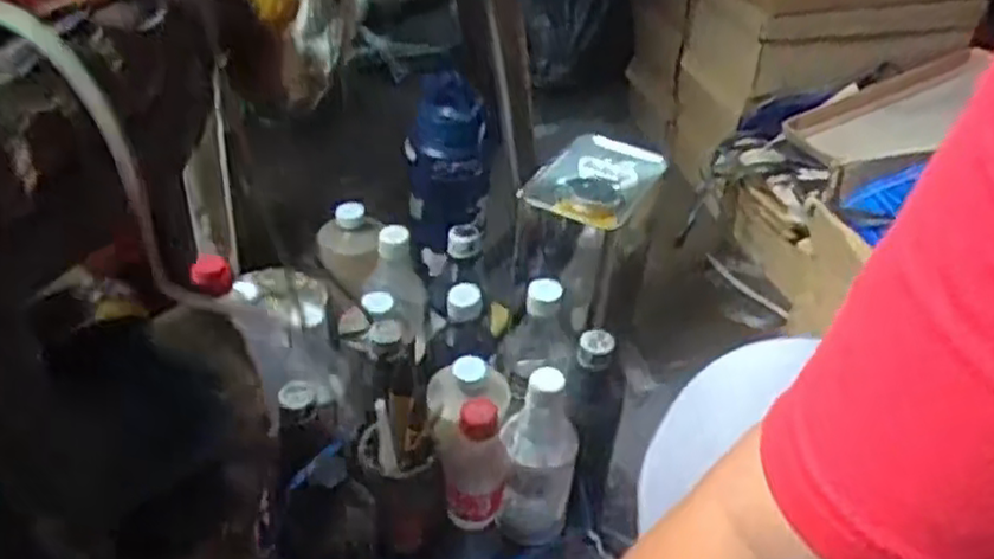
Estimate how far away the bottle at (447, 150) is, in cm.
91.8
